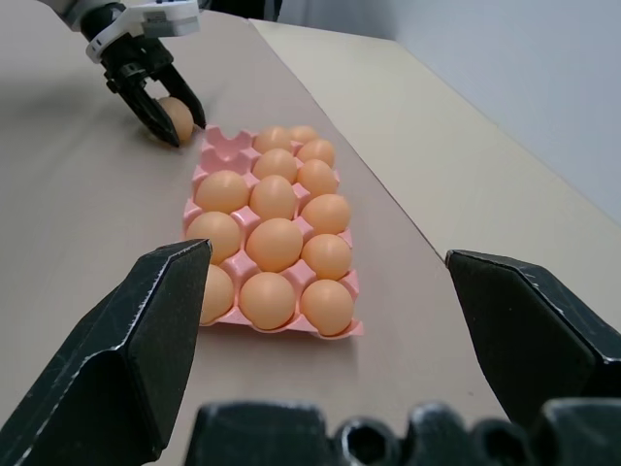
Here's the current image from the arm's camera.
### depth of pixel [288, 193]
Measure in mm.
327 millimetres.

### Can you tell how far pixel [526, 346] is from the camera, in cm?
7.0 centimetres.

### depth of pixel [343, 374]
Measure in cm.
26.8 centimetres.

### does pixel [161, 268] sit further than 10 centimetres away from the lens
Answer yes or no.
No.

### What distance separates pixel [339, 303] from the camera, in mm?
265 millimetres.

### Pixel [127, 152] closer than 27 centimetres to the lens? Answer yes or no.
No.

